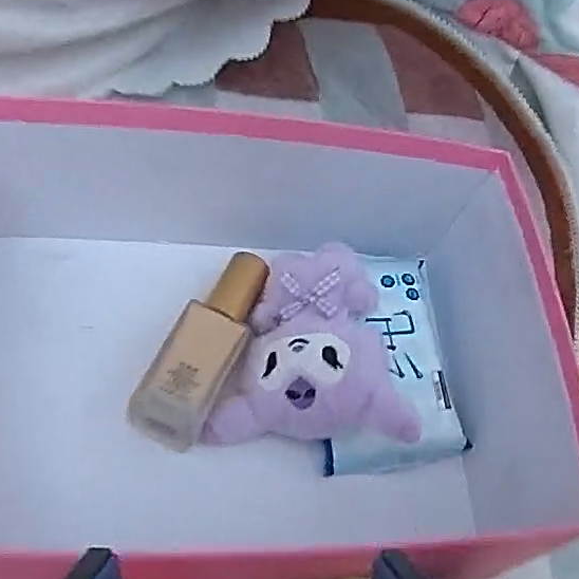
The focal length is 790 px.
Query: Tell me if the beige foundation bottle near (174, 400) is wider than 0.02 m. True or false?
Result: True.
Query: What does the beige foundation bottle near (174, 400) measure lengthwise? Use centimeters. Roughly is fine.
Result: 11 cm.
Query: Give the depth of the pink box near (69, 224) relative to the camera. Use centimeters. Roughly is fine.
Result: 41 cm.
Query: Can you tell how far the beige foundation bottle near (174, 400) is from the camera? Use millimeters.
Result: 366 mm.
